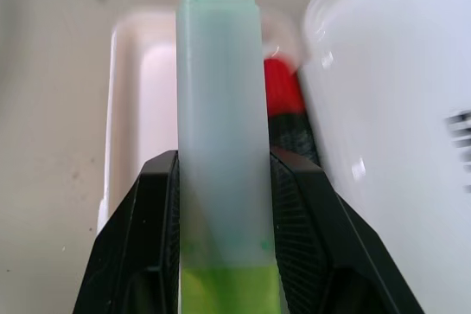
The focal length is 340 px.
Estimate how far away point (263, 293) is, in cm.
8.4
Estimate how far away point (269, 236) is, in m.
0.09
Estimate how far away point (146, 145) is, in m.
0.15
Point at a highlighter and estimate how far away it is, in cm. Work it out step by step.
Location: (221, 178)
Edge pixels: (180, 167), (269, 163)
Size in the image = sqrt((269 - 180)^2 + (167 - 163)^2) = 89 px
Actual size: about 2.3 cm
Distance from the camera = focal length * actual size / size in the image = 340 * 2.3 / 89 = 8.8 cm
